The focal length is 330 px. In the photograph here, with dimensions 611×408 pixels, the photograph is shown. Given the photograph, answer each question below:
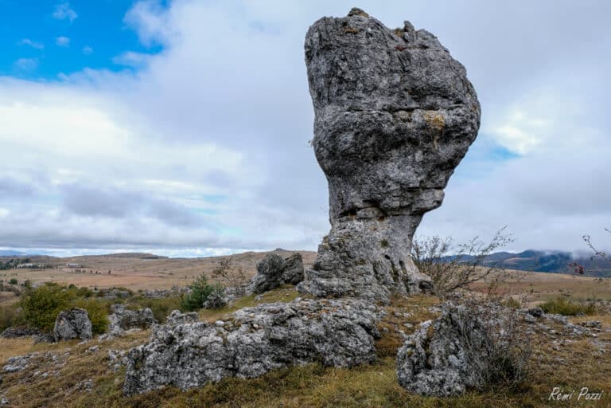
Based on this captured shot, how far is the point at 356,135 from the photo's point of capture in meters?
18.0

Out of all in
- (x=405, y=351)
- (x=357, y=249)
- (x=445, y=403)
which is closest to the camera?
(x=445, y=403)

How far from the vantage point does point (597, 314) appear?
19000 millimetres

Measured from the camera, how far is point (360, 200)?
19188mm

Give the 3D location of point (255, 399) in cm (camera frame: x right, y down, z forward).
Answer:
(-122, 477, 810)

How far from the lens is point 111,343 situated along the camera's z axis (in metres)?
16.1

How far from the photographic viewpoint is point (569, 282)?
57969 millimetres

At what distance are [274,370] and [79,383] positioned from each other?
685cm

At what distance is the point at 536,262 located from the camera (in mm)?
12469

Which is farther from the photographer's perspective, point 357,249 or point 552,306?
point 552,306

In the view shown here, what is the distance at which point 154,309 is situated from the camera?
133 ft

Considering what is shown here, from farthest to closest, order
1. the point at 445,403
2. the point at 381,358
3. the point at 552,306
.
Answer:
1. the point at 552,306
2. the point at 381,358
3. the point at 445,403

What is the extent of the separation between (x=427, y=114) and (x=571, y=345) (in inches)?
488

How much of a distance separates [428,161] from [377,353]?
39.9 feet

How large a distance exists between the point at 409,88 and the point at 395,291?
11.3 meters

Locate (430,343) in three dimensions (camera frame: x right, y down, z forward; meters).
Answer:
(2.98, 3.32, 7.92)

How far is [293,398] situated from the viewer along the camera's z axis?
790 cm

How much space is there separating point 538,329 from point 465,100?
40.6ft

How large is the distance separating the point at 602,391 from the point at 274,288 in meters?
18.9

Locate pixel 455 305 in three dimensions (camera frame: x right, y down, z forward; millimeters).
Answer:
(3739, 2529, 8266)

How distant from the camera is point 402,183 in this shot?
61.5ft

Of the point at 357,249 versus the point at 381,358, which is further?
the point at 357,249

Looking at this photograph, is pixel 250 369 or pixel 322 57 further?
pixel 322 57
